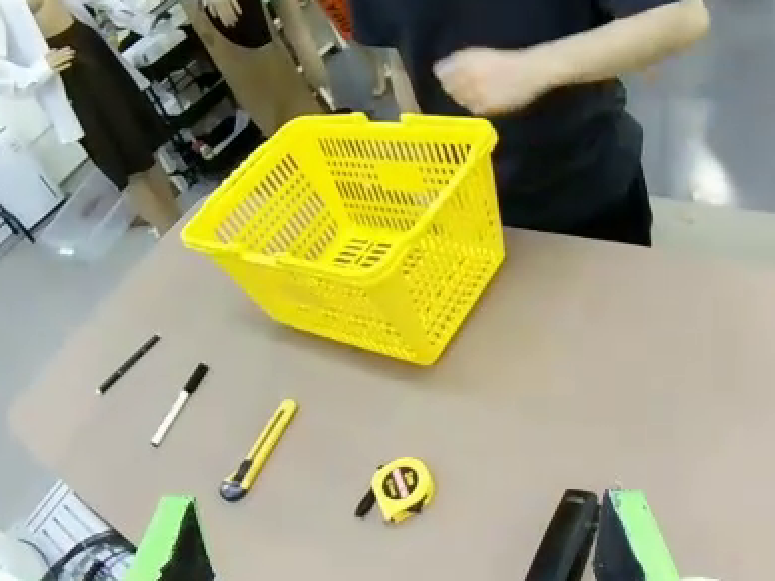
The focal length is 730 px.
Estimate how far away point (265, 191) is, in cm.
98.1
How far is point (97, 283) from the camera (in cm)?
321.8
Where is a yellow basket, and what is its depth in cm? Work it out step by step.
Location: (357, 225)
Edge pixels: (233, 176), (502, 258)
Size in pixels = √((502 − 233)² + (258 − 176)²) = 281 px
True size ≈ 37.0 cm
Distance = focal length × true size ÷ size in pixels = 730 × 37.0 ÷ 281 = 96.1 cm
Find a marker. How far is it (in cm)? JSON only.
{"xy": [201, 369], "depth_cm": 98.6}
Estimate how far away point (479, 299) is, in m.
0.878
